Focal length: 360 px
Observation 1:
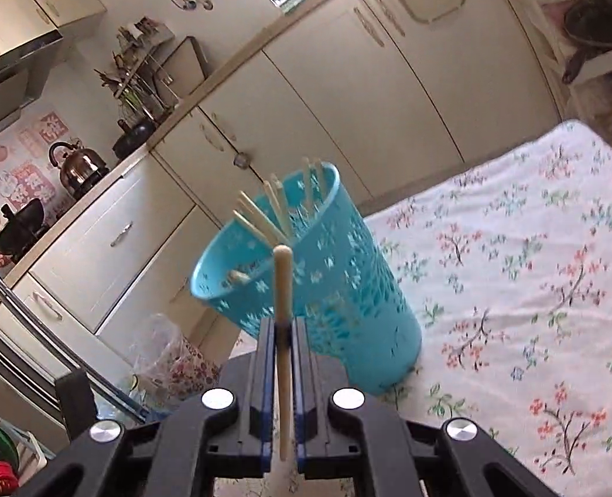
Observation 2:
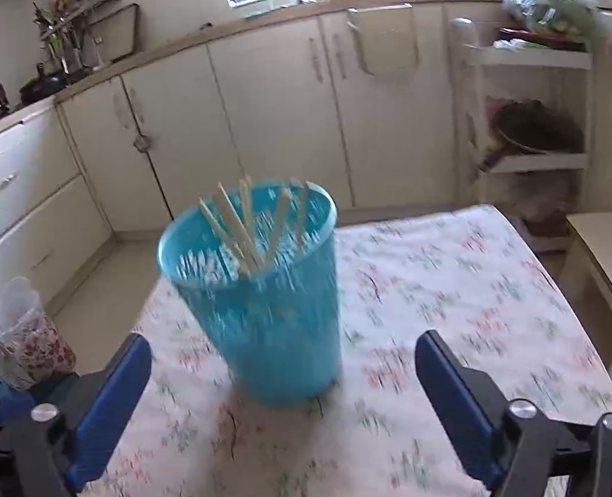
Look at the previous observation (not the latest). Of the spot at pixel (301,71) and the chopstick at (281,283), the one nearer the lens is the chopstick at (281,283).
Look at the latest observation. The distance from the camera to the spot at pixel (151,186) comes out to 132.7 cm.
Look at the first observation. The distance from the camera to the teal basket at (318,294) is 21.2 cm.
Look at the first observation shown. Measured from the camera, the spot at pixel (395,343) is 25.7 cm away.
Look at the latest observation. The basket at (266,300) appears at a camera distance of 21.3 cm.
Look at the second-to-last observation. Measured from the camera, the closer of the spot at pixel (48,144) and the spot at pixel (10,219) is the spot at pixel (10,219).
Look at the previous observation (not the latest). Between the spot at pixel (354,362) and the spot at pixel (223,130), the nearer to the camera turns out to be the spot at pixel (354,362).
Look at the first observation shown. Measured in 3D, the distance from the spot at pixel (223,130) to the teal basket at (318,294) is 122.2 cm.
